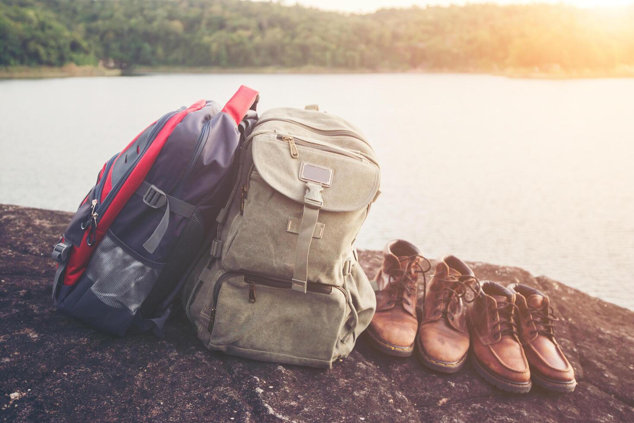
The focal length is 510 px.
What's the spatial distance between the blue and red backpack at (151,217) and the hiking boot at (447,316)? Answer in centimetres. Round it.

57 centimetres.

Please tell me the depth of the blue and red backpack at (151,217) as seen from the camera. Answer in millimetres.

849 millimetres.

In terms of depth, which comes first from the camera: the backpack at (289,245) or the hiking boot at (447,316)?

The backpack.

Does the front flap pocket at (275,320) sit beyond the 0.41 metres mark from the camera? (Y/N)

Y.

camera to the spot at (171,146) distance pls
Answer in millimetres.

826 millimetres.

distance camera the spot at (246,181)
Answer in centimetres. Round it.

85 centimetres.

